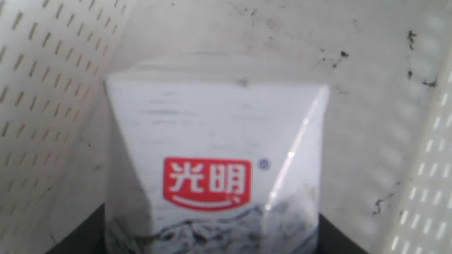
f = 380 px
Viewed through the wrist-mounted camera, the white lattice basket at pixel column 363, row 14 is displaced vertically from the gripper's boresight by 5.9 centimetres up.
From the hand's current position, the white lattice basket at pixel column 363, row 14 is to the right.
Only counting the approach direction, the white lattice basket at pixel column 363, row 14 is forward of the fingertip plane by 5.8 centimetres.
